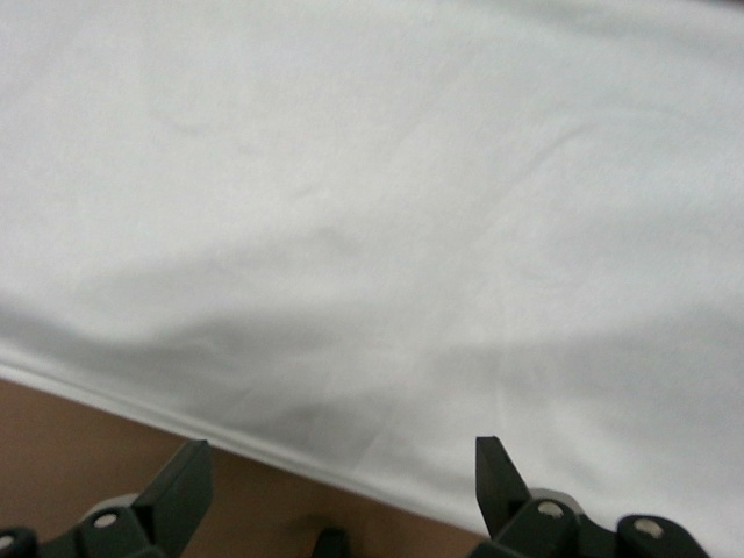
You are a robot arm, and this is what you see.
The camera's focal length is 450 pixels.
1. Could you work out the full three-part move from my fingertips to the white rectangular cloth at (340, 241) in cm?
left by 1.0 centimetres, then up by 7.0 centimetres, then forward by 13.8 centimetres
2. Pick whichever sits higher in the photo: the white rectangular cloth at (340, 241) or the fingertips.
the white rectangular cloth at (340, 241)
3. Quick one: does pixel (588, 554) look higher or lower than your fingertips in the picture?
lower
